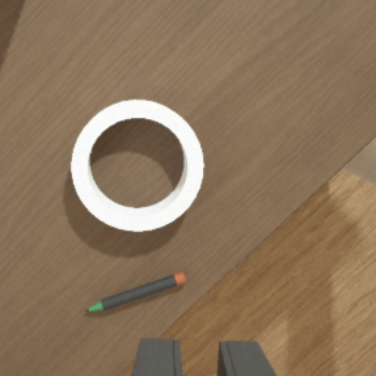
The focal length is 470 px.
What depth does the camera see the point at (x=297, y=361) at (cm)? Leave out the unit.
136.6

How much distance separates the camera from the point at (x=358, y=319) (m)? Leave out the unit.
1.358

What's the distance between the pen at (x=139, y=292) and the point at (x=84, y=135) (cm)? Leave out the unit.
14.0

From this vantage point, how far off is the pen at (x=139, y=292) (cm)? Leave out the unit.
39.1

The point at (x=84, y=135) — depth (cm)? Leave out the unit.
34.2

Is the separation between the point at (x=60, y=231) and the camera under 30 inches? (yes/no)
Yes.

